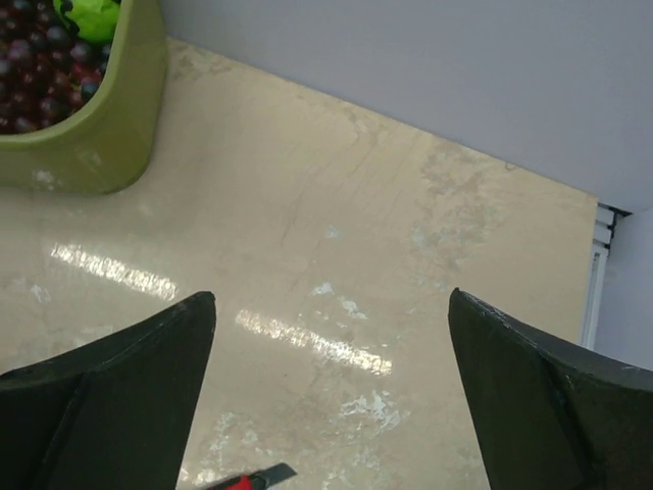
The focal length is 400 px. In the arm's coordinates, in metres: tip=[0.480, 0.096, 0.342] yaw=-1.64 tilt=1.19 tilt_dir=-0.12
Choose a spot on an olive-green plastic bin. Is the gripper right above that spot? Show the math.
Olive-green plastic bin: pixel (96, 152)
Where the gripper would land: (294, 352)
Offset right in the image ~ -0.191 m
Offset up in the image ~ 0.166 m
Image right, in the arm's axes = (cos(yaw), sin(yaw)) = (cos(-1.64), sin(-1.64)) = (-0.069, -0.998)
Image up, in the arm's axes = (-sin(yaw), cos(yaw)) = (0.998, -0.069)
Move = offset right * image right + offset up * image up = -0.191 * (-0.069, -0.998) + 0.166 * (0.998, -0.069) = (0.179, 0.179) m
New position = tip + move = (0.480, 0.096) + (0.179, 0.179) = (0.659, 0.275) m
Length of the move = sqrt(0.179**2 + 0.179**2) = 0.253 m
Lined up (within 0.02 m)? 0.253 >= 0.02, so no
